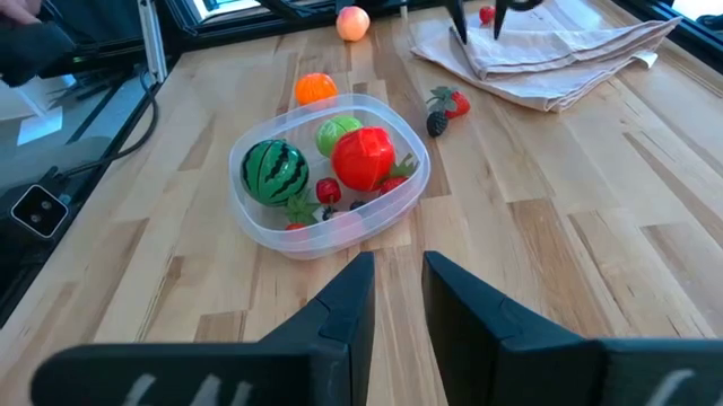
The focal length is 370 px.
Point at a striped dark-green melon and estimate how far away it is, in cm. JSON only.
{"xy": [275, 168], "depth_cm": 30.4}
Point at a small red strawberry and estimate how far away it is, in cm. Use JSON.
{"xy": [453, 103], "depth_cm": 39.3}
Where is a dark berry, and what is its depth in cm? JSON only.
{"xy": [437, 120], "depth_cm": 38.4}
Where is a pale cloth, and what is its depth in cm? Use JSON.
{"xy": [540, 68], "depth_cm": 44.0}
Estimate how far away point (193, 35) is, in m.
0.643
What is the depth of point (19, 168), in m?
0.462
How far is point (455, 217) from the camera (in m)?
0.314
